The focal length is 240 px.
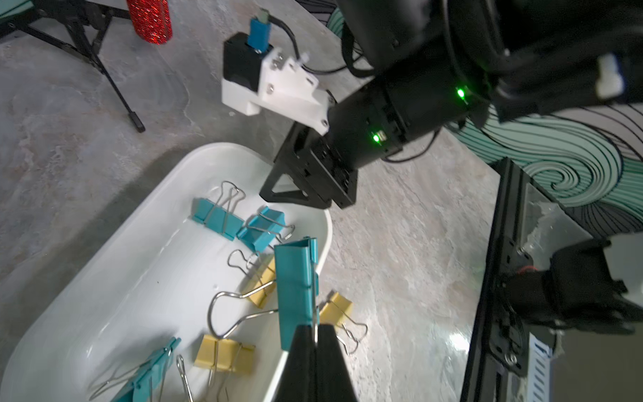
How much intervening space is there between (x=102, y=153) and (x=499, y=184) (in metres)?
0.678

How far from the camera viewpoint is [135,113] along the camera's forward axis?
0.291m

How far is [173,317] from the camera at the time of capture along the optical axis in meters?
0.224

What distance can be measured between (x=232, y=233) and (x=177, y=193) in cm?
6.8

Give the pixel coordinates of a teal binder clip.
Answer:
(294, 287)

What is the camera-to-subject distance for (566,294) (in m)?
0.299

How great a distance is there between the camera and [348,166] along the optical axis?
0.684 ft

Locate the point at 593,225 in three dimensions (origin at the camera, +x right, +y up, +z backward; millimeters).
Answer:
(617, -51, -556)

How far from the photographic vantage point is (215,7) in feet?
1.359

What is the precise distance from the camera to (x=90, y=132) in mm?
263

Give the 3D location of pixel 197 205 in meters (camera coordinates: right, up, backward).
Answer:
(-0.142, -0.005, -0.266)

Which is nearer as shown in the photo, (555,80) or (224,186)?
(555,80)

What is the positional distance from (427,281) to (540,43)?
297 mm

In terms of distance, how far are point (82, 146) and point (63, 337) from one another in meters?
0.191

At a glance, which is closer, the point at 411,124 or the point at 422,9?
the point at 422,9

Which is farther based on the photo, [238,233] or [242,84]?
[238,233]

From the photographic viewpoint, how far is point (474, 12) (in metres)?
0.124

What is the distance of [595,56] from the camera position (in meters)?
0.110
